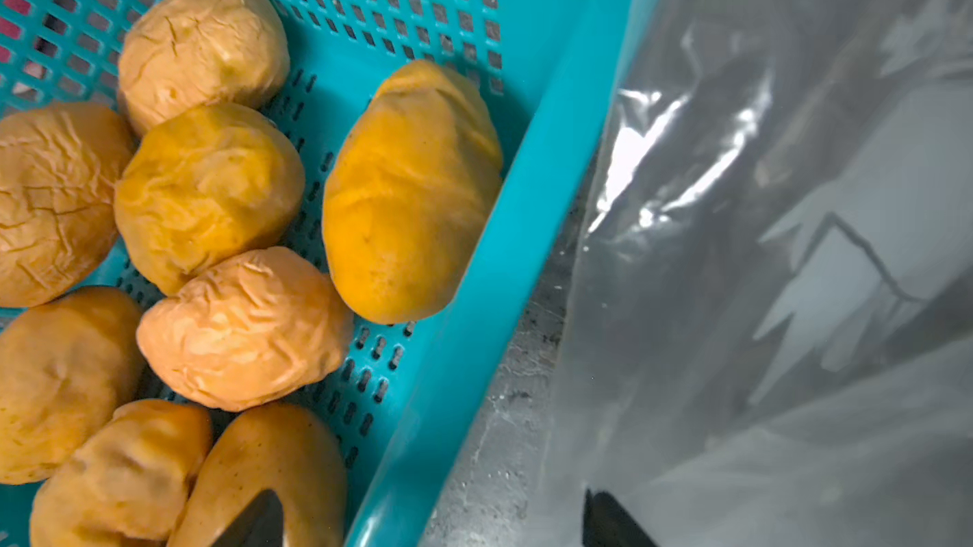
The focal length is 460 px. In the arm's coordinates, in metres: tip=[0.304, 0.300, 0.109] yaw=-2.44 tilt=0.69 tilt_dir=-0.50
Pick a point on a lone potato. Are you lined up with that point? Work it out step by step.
Lone potato: at (410, 195)
Spot straight below the gripper: (443, 511)
Error right in the picture ~ -0.020 m
Error up in the picture ~ 0.073 m
Picture right, in the arm's axes = (cos(yaw), sin(yaw)) = (cos(-2.44), sin(-2.44)) = (-0.764, -0.645)
Picture up, in the arm's axes = (-sin(yaw), cos(yaw)) = (0.645, -0.764)
Move = error right * picture right + error up * picture up = -0.020 * (-0.764, -0.645) + 0.073 * (0.645, -0.764) = (0.062, -0.043) m
New position = tip + move = (0.304, 0.300) + (0.062, -0.043) = (0.366, 0.257) m
Distance to move = sqrt(0.062**2 + (-0.043)**2) = 0.075 m
Lined up (within 0.02 m)? 0.075 >= 0.02, so no
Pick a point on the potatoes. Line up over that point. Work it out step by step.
Potatoes: at (208, 195)
Spot straight below the gripper: (443, 511)
Error right in the picture ~ -0.104 m
Error up in the picture ~ 0.081 m
Picture right, in the arm's axes = (cos(yaw), sin(yaw)) = (cos(-2.44), sin(-2.44)) = (-0.764, -0.645)
Picture up, in the arm's axes = (-sin(yaw), cos(yaw)) = (0.645, -0.764)
Move = error right * picture right + error up * picture up = -0.104 * (-0.764, -0.645) + 0.081 * (0.645, -0.764) = (0.132, 0.005) m
New position = tip + move = (0.304, 0.300) + (0.132, 0.005) = (0.436, 0.305) m
Distance to move = sqrt(0.132**2 + 0.005**2) = 0.132 m
Already lined up (within 0.02 m)? 0.132 >= 0.02, so no
